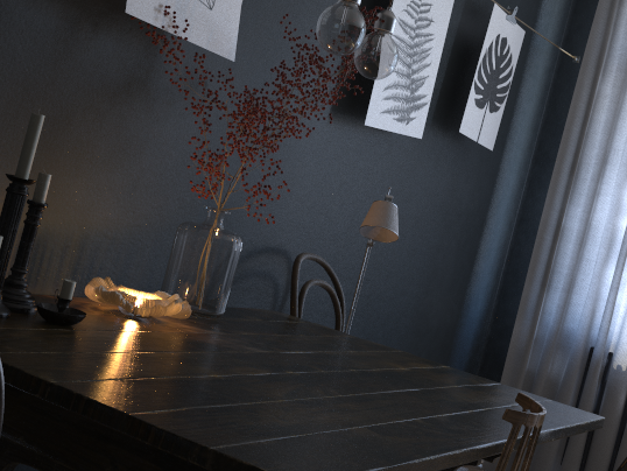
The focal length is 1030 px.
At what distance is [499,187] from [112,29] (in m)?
2.82

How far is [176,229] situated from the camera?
307 centimetres

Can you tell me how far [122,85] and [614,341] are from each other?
3.05m

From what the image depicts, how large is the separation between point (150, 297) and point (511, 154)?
294 cm

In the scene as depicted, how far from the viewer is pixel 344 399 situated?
6.98 feet

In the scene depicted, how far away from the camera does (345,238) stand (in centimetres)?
391

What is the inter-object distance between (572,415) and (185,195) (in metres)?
1.27

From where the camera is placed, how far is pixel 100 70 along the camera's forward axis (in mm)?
2669

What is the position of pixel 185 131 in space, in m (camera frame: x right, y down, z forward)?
(-0.36, -0.30, 3.00)

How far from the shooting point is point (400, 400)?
2274 mm

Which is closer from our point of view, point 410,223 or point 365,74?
point 365,74

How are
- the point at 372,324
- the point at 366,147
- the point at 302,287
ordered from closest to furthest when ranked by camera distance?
the point at 302,287 → the point at 366,147 → the point at 372,324

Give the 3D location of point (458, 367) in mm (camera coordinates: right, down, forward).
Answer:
(730, 666, 5180)

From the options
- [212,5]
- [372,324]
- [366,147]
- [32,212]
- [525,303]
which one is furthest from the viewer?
[525,303]

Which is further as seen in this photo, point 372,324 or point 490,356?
point 490,356

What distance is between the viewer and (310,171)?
3.60 meters

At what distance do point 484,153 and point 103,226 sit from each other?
245 centimetres

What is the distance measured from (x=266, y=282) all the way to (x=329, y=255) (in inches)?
15.2

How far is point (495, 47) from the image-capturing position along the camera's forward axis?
4.39m

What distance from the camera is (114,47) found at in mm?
2688

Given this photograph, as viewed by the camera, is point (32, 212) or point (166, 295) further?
point (166, 295)

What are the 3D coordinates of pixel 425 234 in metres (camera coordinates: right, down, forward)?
(0.49, 0.00, 4.50)

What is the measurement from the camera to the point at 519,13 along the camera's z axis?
15.7 feet
